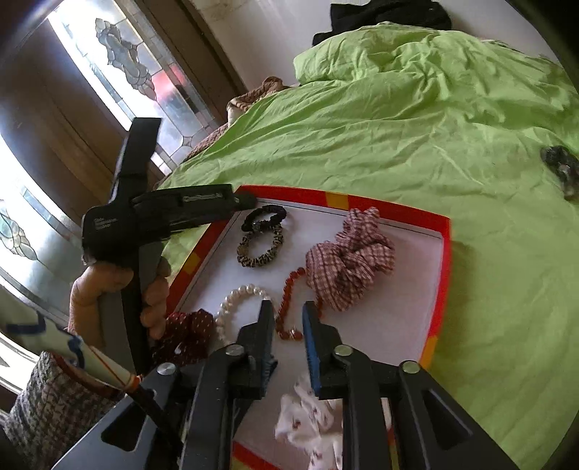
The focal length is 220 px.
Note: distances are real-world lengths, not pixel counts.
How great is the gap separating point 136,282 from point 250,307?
0.114m

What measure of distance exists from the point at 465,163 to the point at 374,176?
14.5cm

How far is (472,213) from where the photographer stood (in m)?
0.182

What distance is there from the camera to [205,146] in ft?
1.879

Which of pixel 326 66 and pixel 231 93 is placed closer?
pixel 326 66

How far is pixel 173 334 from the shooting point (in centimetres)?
19.4

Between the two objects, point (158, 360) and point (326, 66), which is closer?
point (158, 360)

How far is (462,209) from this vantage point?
0.624 feet

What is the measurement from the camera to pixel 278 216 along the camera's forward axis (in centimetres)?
26.3

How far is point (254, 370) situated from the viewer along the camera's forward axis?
0.068 m

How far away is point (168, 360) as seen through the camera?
0.182 meters

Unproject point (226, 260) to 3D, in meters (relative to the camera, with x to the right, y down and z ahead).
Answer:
(-0.073, 0.014, 0.264)

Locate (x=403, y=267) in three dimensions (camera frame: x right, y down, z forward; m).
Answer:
(0.110, 0.017, 0.185)

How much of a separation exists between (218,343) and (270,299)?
7.2cm

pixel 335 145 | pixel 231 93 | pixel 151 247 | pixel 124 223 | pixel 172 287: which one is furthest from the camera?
pixel 231 93

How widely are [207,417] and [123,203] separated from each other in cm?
13.8

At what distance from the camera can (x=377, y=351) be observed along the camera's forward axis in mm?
155
